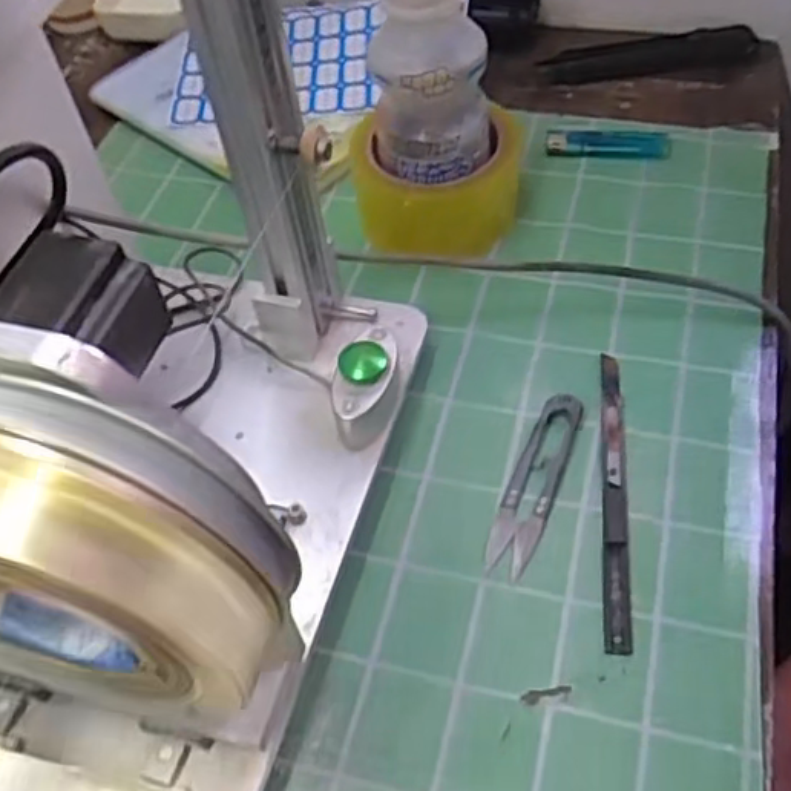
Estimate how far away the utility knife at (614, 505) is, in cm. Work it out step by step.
Opposite edges: (614, 358), (618, 655)
Real size across the view ≈ 14.0 cm
Apparent size = sqrt((618 - 614)^2 + (655 - 358)^2) = 297 px
Focal length ≈ 890 px
Distance from the camera = focal length * real size / apparent size = 890 * 14.0 / 297 = 42.0 cm
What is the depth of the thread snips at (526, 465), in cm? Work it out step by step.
Opposite edges: (574, 397), (512, 580)
Real size across the view ≈ 9.3 cm
Apparent size = sqrt((574 - 512)^2 + (580 - 397)^2) = 193 px
Distance from the camera = focal length * real size / apparent size = 890 * 9.3 / 193 = 42.9 cm
